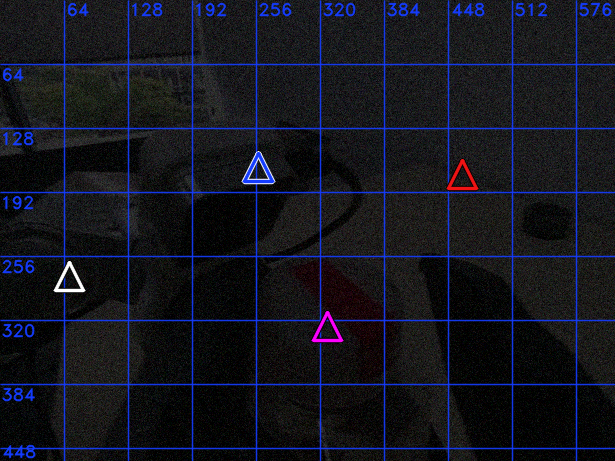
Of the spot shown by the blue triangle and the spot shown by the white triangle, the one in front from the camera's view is the spot shown by the blue triangle.
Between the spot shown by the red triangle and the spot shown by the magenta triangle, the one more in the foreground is the spot shown by the magenta triangle.
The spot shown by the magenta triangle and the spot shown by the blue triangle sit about 0.056m from each other.
